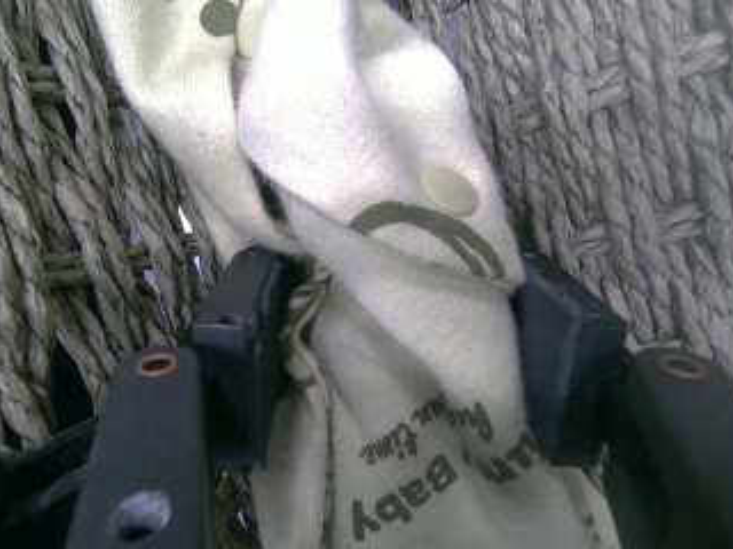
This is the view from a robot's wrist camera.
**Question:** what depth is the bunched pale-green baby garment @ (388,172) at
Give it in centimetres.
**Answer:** 6.2 cm from the camera.

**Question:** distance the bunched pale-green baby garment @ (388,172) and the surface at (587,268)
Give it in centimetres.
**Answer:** roughly 5.5 cm

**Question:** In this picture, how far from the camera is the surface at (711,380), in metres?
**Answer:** Around 0.060 m.

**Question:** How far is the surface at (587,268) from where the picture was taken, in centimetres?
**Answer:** The camera is 9.9 cm from the surface at (587,268).

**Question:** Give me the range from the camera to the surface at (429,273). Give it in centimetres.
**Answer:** Somewhere near 6.5 cm.

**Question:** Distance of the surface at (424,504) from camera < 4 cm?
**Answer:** nope

